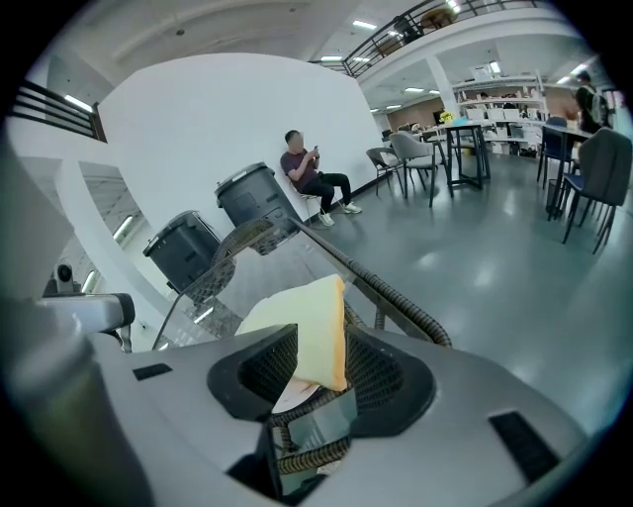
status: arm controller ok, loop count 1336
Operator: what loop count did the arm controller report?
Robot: The arm controller reported a loop count of 1336.
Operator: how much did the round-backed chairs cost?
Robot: Can't tell what the chairs cost from a photo.
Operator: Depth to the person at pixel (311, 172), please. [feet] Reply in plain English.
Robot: Its depth is about 5.7 feet.
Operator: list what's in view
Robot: A gripper, a pale yellow bread-slice-shaped object, a glass-topped wicker table, two dark bins, a few chairs and tables, shelves, a railing and two people.
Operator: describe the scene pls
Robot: It's a fisheye view of a large indoor space with a shiny grey-green floor, a big white wall and a railed upper level. Someone is sitting against the wall near two dark bins, with tables, chairs and shelves off to the right. In the foreground the gripper is at a pale yellow, bread-slice-shaped object by a glass-topped wicker table.
